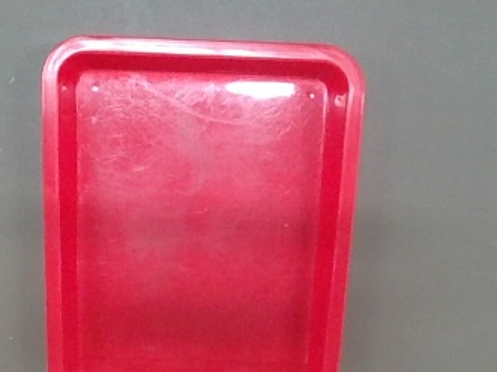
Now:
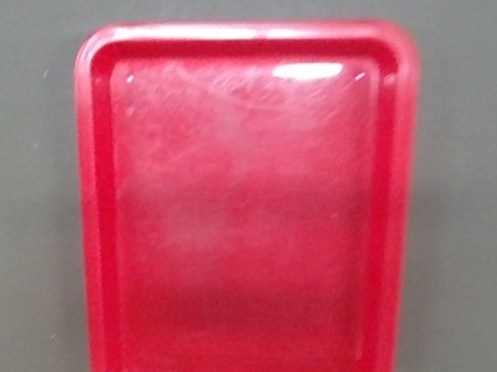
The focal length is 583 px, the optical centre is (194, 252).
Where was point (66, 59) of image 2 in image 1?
[33, 66]
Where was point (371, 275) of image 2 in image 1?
[319, 282]
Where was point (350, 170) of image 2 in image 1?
[301, 183]
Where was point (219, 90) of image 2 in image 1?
[181, 103]
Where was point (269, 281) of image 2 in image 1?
[223, 287]
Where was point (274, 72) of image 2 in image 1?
[232, 89]
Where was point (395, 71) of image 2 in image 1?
[344, 93]
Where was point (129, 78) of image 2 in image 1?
[95, 88]
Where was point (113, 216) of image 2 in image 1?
[74, 221]
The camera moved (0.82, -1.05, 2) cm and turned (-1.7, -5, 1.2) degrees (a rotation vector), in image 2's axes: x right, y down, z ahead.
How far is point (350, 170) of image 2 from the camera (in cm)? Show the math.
In image 1: (301, 183)
Lens distortion: small
With the camera's turn undone = (301, 183) rotated by (1.7, 5, -1.2) degrees = (353, 161)
Disparity in y = 161 - 170 = -9 px, too small to triangulate
Depth ≈ 48.6 cm
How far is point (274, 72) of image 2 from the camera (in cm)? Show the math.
In image 1: (232, 89)
Lens distortion: small
With the camera's turn undone = (232, 89) rotated by (1.7, 5, -1.2) degrees = (280, 67)
Disparity in x = 280 - 274 = 6 px, too small to triangulate
Depth ≈ 47.0 cm
